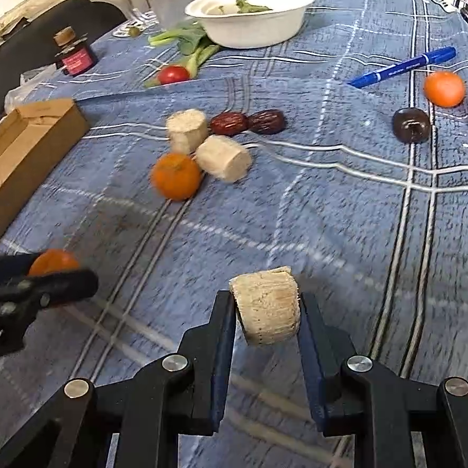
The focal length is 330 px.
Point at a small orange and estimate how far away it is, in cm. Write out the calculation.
Pixel: (176, 176)
Opposite edges: (159, 193), (193, 159)
Size in pixels = sqrt((193 - 159)^2 + (193 - 159)^2) = 48 px
Real size: about 3.1 cm
Distance = focal length * real size / size in pixels = 330 * 3.1 / 48 = 21.3 cm
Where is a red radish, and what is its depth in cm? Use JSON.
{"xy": [174, 73], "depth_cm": 30.0}
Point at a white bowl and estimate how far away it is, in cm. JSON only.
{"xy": [235, 30], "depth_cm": 30.5}
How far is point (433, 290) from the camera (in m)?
0.14
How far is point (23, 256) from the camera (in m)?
0.16
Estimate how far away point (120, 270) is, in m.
0.19
